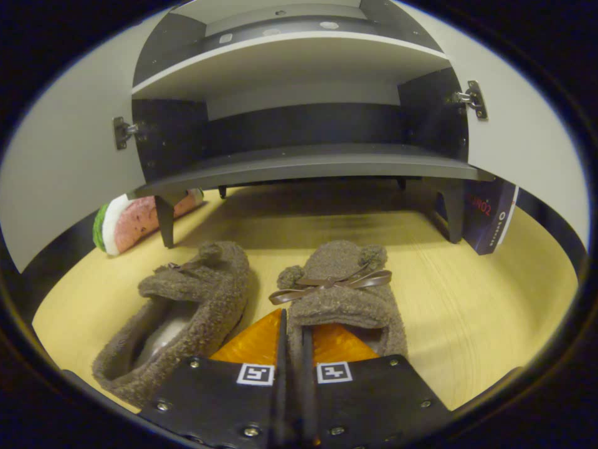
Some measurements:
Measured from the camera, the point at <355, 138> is thirty-nine centimetres away.
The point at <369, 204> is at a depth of thirty-seven centimetres.
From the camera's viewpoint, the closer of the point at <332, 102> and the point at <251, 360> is the point at <251, 360>.
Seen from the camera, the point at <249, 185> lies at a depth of fifty-five centimetres.
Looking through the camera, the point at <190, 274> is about thirteen centimetres away.
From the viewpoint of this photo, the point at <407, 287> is eighteen centimetres away.
